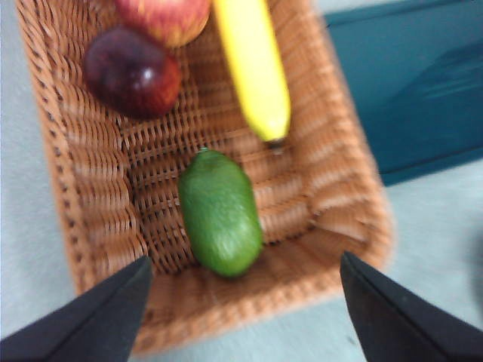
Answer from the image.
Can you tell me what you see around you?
I see a brown woven basket on a greyish surface, holding a green oval item, a long yellow item, a dark reddish-purple round item and a red one that is partly cut off. A dark blue-green object lies beside the basket at the upper right. My two black gripper fingers show at the bottom corners.
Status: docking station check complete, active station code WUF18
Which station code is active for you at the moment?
WUF18
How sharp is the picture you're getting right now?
It is soft and somewhat blurry, especially towards the edges.
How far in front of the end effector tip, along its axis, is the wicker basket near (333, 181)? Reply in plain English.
Counting only the direction the gripper points, the wicker basket near (333, 181) is ahead of the jaw tips by 12.6 centimeters.
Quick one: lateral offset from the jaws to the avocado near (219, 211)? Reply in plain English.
The TCP must translate sideways to align with the avocado near (219, 211), by 1.8 centimeters left.
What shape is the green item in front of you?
A rounded, elongated oval
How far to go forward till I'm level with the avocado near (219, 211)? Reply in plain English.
Along where the gripper points, the separation between its tips and the avocado near (219, 211) is 8.6 centimeters.
